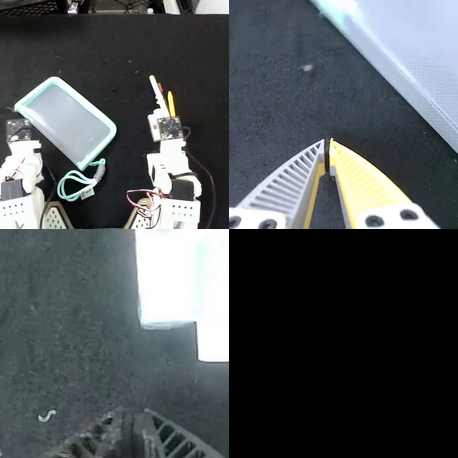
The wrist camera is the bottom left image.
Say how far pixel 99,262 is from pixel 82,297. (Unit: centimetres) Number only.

1.2

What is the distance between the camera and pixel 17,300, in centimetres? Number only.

14.9

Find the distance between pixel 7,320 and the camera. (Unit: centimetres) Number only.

14.8

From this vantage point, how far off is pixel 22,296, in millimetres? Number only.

149

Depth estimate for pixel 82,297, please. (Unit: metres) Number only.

0.148

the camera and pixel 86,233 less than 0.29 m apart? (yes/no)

Yes.

